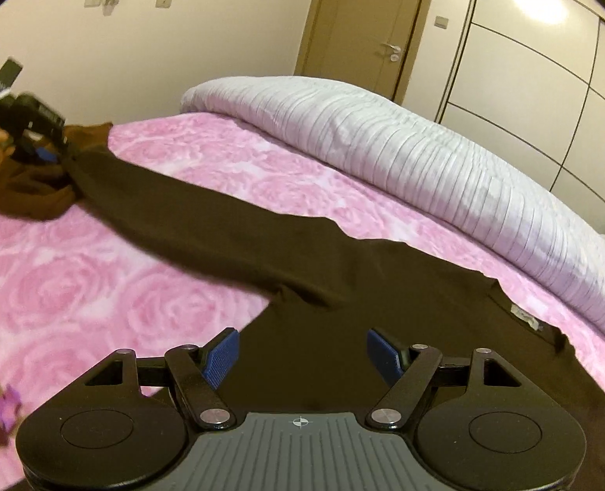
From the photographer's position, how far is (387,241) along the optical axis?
0.317m

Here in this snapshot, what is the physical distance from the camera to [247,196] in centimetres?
35.6

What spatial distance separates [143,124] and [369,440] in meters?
0.622

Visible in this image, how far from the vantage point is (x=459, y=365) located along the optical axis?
78mm

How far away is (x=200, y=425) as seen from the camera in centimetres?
5.1

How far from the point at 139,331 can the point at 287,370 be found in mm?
106

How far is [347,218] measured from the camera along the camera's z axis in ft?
1.172

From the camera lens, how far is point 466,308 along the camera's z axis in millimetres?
252

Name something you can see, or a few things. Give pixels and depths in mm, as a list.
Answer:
- rolled grey-white duvet (379, 140): 448 mm
- pink rose bedspread (87, 296): 178 mm
- dark brown long-sleeved shirt (340, 324): 213 mm

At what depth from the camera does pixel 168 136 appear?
0.462 meters

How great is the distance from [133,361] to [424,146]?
0.475 m

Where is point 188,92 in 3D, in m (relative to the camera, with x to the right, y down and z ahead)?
(-0.294, -0.399, 0.630)

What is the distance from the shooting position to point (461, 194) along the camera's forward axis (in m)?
0.384

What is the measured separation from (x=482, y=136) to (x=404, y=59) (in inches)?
21.82

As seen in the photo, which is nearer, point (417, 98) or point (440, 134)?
point (440, 134)

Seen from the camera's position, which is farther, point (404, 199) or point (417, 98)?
point (417, 98)

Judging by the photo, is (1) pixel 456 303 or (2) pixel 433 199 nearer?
(1) pixel 456 303

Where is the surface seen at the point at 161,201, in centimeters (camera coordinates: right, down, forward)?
(-15.5, -5.0, 29.1)
